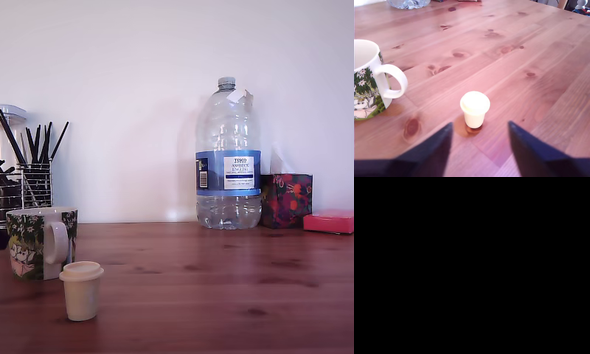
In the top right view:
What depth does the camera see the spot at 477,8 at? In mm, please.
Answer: Looks like 568 millimetres.
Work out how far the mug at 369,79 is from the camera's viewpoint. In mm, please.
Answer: 192 millimetres or so.
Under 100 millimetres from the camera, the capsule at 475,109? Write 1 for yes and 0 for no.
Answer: 0
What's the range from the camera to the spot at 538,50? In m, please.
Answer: The camera is 0.377 metres from the spot at 538,50.
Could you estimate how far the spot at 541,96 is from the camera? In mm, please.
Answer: Close to 271 millimetres.
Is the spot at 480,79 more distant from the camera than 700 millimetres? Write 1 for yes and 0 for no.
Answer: 0
